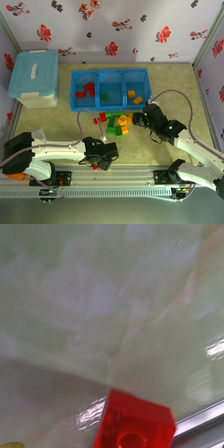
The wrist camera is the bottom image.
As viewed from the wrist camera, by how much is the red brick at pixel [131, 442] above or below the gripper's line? 0.5in down
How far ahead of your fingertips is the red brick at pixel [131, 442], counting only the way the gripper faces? roughly 0.4in
